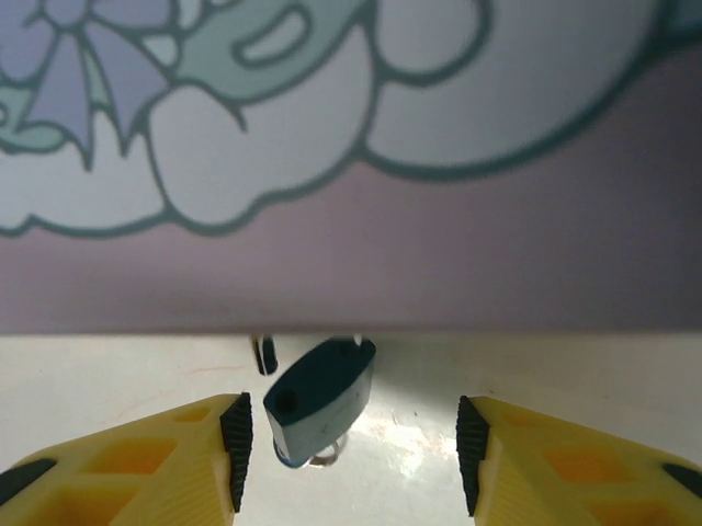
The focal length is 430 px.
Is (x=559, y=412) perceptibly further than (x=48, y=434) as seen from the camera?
No

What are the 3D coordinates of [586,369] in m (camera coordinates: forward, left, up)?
(0.095, -0.053, -0.024)

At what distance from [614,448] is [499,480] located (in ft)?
0.06

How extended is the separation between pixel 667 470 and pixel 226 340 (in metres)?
0.10

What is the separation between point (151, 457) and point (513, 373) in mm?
78

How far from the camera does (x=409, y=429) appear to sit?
0.363ft

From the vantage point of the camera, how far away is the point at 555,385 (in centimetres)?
9.8

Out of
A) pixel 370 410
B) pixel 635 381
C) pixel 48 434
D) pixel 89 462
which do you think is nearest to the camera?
pixel 89 462

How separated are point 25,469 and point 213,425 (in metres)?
0.03

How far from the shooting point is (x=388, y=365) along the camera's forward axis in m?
0.11

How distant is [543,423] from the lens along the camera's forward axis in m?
0.08

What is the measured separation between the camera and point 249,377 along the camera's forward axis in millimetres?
124

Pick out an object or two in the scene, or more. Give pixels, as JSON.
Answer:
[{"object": "thin metal ring", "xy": [326, 459]}, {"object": "pale blue cartoon tin", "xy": [351, 164]}, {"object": "dark blue padlock", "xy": [317, 397]}]

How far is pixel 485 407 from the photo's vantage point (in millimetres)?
84

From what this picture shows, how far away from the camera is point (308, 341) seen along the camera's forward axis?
4.56 inches

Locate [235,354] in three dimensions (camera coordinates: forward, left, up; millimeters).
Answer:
(125, 33, -27)

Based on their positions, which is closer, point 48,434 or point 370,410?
point 370,410

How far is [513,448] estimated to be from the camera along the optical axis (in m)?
0.07
